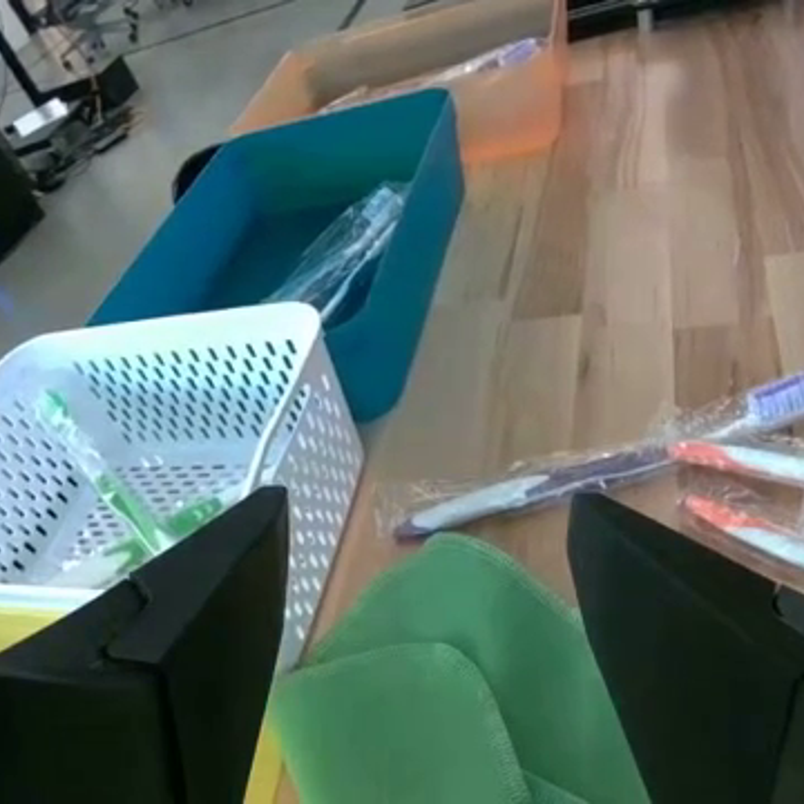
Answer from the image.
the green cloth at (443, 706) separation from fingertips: 0.161 meters
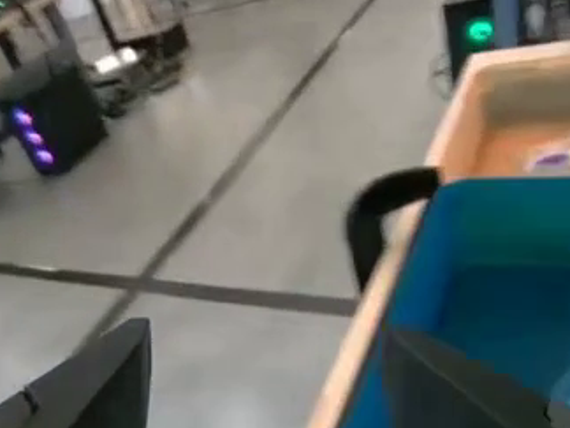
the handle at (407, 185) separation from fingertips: 0.352 meters
